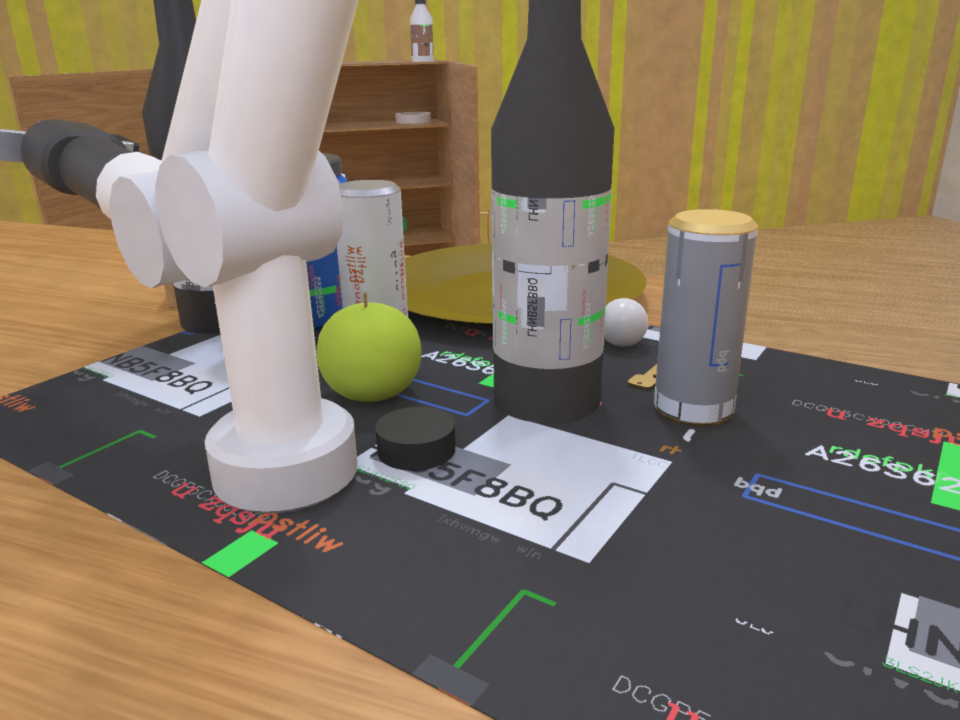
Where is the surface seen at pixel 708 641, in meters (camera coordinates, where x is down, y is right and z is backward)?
(0.120, 0.097, -0.324)

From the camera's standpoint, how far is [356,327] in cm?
50.8

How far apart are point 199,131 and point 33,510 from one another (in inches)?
9.18

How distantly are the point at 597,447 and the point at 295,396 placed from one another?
0.189 m

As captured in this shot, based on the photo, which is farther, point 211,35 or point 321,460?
point 321,460

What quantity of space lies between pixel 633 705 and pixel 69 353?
21.72 inches

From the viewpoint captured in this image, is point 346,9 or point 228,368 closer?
point 346,9

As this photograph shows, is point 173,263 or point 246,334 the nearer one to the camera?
point 246,334

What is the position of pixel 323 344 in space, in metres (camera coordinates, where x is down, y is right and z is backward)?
(-0.011, -0.106, -0.517)

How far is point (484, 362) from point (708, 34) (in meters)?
3.250

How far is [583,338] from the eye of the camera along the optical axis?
49.0 cm

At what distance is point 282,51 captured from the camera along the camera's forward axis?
306mm

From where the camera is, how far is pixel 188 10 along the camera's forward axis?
0.601 meters

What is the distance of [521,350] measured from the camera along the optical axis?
1.619 feet

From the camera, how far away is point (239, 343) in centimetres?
39.4

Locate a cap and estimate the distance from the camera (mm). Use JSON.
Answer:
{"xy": [415, 438], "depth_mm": 454}

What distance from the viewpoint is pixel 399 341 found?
51.3 centimetres

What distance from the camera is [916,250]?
3.369 meters
